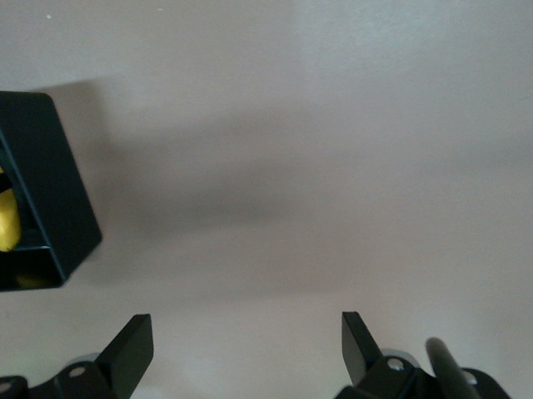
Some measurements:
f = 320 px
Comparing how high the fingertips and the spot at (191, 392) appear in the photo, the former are higher.
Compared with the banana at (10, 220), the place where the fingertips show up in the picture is lower.
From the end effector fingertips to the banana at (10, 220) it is 42.0 cm.
